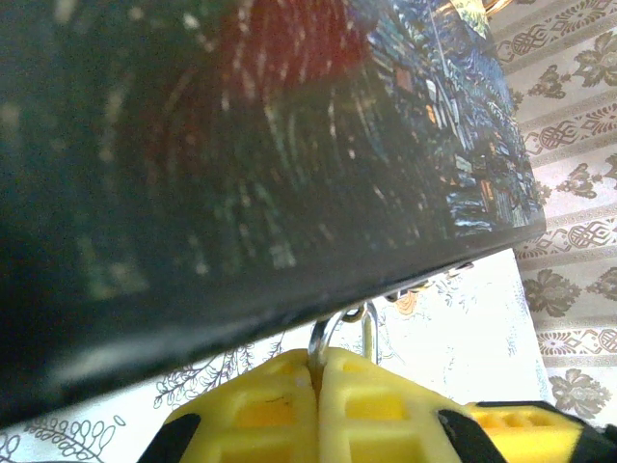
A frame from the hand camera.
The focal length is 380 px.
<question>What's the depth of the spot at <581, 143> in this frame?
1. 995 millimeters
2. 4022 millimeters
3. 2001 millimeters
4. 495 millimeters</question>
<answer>4</answer>
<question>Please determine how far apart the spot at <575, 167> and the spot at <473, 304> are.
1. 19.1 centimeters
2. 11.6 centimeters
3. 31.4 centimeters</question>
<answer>3</answer>
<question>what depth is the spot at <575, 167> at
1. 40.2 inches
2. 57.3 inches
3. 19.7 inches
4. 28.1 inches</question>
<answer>3</answer>
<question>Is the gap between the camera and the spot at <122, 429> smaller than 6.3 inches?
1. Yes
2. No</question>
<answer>1</answer>
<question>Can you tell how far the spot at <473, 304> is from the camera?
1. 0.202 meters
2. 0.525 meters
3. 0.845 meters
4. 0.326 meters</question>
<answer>4</answer>
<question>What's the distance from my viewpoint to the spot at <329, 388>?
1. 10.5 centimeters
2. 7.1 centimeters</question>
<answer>2</answer>
